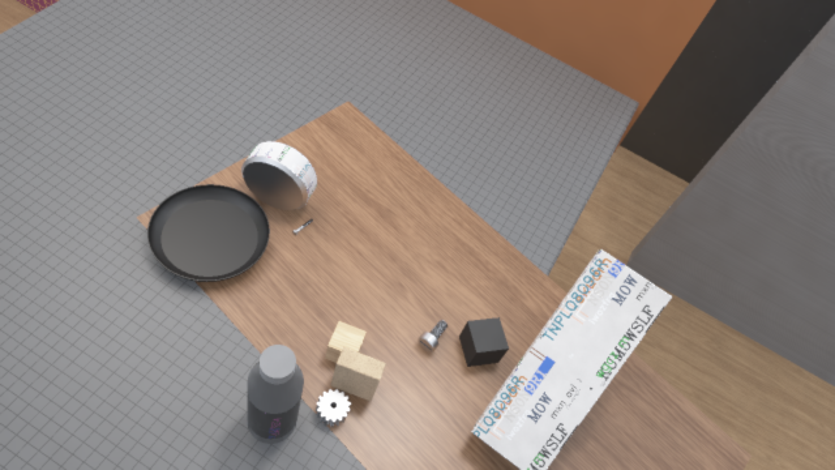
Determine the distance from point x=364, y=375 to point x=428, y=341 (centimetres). about 10.0 centimetres
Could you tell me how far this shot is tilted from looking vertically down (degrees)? about 37 deg
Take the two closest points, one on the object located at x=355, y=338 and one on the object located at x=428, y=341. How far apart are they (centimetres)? about 6.1 centimetres
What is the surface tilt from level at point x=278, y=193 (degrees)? about 90 deg
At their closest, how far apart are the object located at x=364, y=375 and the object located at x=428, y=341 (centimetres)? about 6.7 centimetres
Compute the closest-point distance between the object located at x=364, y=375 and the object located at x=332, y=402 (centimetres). about 0.8 centimetres
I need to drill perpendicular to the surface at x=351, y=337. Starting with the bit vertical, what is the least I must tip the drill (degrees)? about 0 deg
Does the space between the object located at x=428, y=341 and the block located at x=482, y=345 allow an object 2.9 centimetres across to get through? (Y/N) N
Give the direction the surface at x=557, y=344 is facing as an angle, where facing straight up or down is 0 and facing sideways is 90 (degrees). about 41 deg
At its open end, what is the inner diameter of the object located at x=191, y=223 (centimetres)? about 13.1 centimetres
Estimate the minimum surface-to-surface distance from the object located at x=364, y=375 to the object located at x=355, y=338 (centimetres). about 0.7 centimetres
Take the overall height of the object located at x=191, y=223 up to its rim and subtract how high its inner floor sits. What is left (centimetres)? about 1.3 centimetres
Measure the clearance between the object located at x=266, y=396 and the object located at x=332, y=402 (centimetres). about 1.9 centimetres
